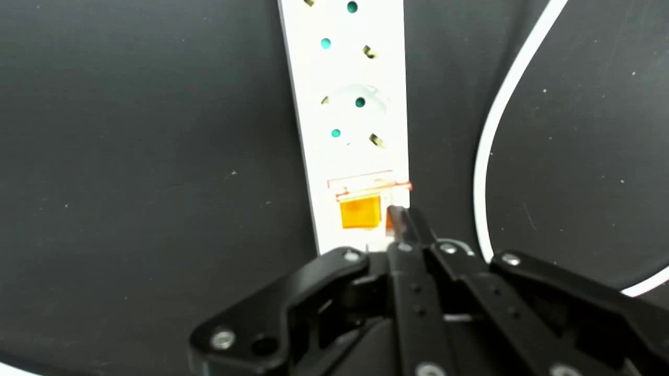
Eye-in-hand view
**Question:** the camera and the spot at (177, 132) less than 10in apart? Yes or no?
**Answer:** yes

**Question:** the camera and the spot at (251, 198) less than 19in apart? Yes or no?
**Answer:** yes

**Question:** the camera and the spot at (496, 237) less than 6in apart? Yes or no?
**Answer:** no

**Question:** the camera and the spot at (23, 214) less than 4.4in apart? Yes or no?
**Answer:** no

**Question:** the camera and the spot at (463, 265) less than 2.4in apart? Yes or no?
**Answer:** no

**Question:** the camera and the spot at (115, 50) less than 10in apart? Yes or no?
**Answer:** yes

